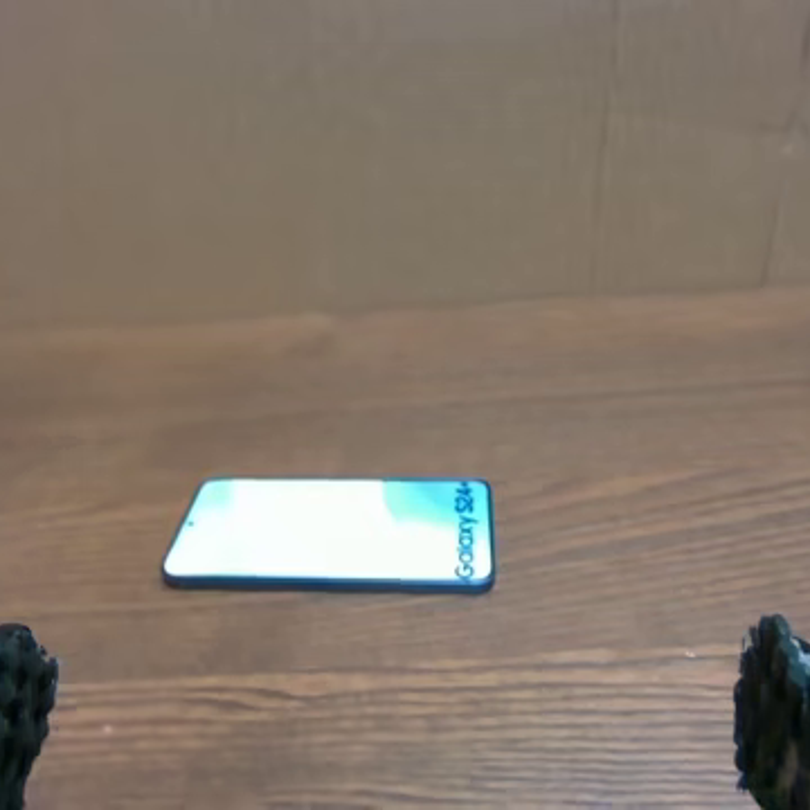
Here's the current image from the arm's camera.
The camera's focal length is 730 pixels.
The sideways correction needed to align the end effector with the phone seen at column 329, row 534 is 3.6 centimeters to the left.
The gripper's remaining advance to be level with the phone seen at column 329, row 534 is 23.0 centimeters.
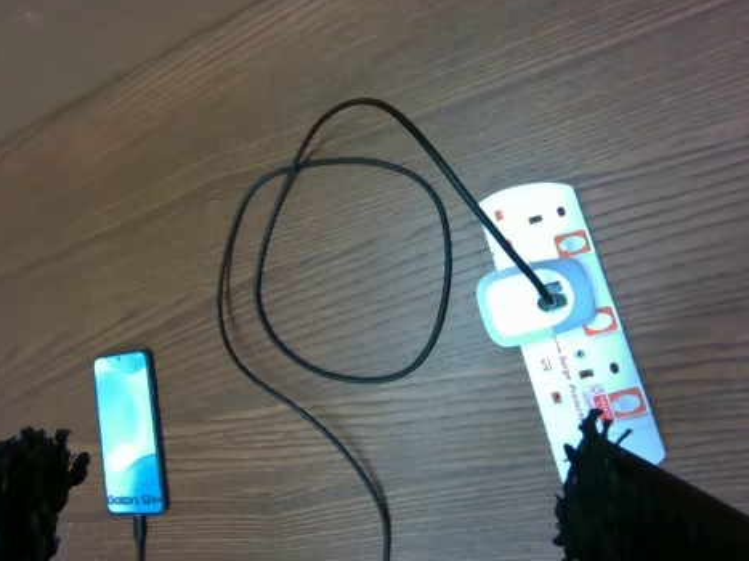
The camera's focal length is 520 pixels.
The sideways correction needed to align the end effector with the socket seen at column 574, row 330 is 16.9 centimeters to the right.
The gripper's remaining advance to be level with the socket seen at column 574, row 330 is 23.0 centimeters.
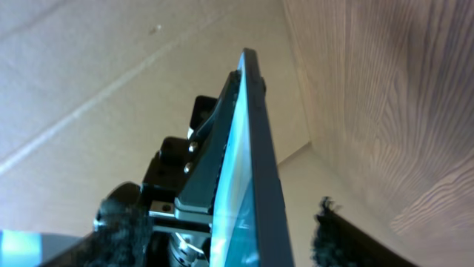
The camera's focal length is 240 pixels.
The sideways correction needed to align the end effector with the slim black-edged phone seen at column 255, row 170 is 0.6 centimeters to the right.
